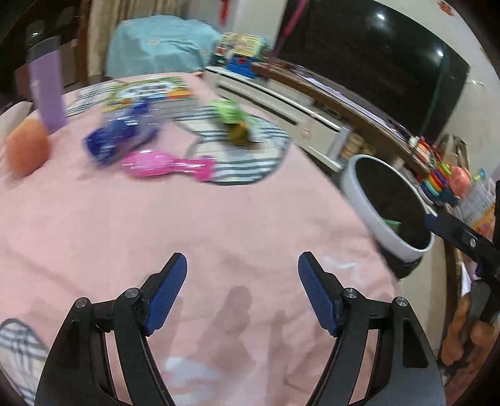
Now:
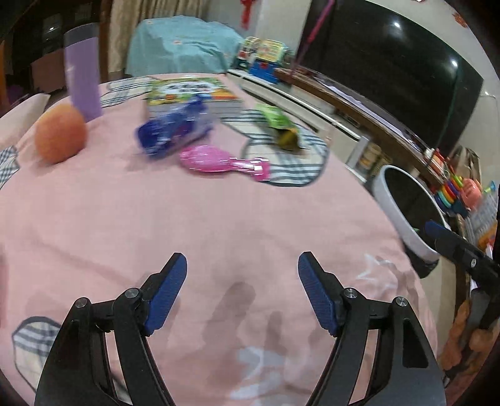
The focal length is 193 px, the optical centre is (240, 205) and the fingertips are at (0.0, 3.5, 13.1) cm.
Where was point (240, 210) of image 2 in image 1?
[175, 214]
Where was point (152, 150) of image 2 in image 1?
[100, 157]
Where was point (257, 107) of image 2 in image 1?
[212, 103]
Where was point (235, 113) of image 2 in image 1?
[189, 111]
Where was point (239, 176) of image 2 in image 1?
[181, 178]
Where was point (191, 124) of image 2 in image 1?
[133, 128]
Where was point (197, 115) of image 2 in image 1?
[140, 118]
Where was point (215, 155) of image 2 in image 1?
[157, 158]
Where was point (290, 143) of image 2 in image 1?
[243, 138]
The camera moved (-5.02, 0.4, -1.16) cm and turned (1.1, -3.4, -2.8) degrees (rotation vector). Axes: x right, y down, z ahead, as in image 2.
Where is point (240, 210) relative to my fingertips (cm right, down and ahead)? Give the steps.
Same point in image 1: (175, 214)
Lens distortion: small
Without the rotation = (175, 214) rotated by (-1.1, 3.4, 2.8) degrees = (187, 215)
Disparity in x = 187 - 240 = -53 px
Pixels from centre = 187 - 240 = -53 px
Depth = (focal length * move right - pixels from centre * move ahead) / disparity = (193 * (-5.02) - (-53) * (-1.16)) / (-53) = (-968.86 - 61.48) / (-53) = -1030.34 / (-53) = 19.4 cm
Right of the camera = (x - centre x) * depth / focal length = (240 - 240) * 19.4 / 193 = 0.0 cm
Down from the camera = (y - centre y) * depth / focal length = (210 - 205) * 19.4 / 193 = 0.5 cm
Offset = (right, down, depth) - fingertips = (0.0, 0.5, 19.4) - (0.0, 3.5, 13.1) = (0.0, -3.0, 6.3) cm
Would closing now pinch that exact spot? no
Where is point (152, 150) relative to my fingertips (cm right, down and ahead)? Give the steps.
Same point in image 1: (100, 157)
Lens distortion: too large to triangulate
Depth ~ 20.1 cm
Right of the camera ~ -10.3 cm
Down from the camera ~ -6.4 cm
Offset = (right, down, depth) - fingertips = (-10.3, -6.4, 20.1) - (0.0, 3.5, 13.1) = (-10.3, -9.9, 7.0) cm
Would closing now pinch that exact spot? no
